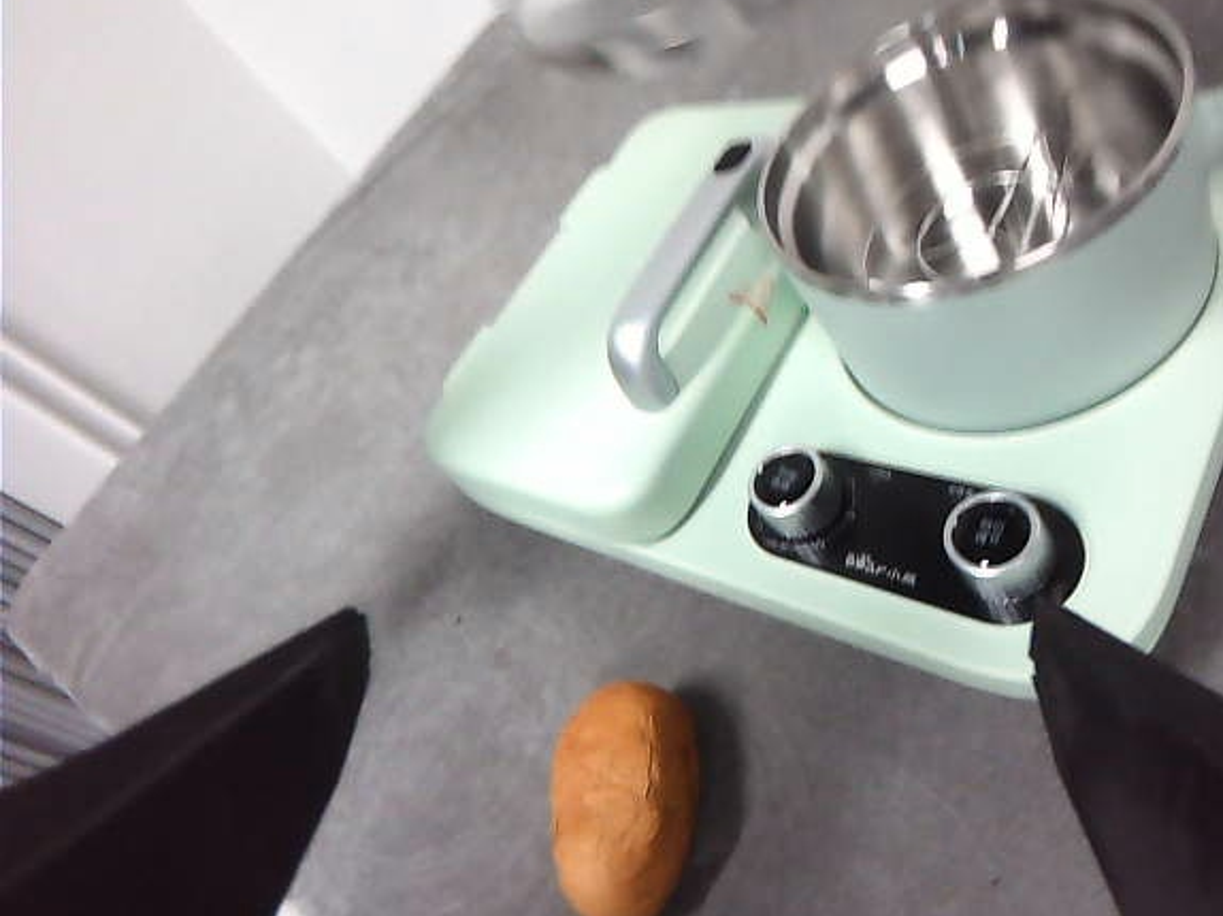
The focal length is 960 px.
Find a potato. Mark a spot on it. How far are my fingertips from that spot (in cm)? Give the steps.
Where the fingertips would meet: pixel (706, 636), depth ≈ 12.3 cm
Potato: pixel (627, 772), depth ≈ 37.2 cm
Ahead = object depth − fingertip depth = 37.2 − 12.3 = 24.9 cm
Right of the fingertips ≈ -2.9 cm
Down from the fingertips ≈ 11.2 cm
Distance = √(ahead² + right² + down²) = √(24.9² + (-2.9)² + 11.2²) = 27.5 cm
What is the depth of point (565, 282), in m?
0.517
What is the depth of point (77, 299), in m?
1.407
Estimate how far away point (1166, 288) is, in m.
0.333
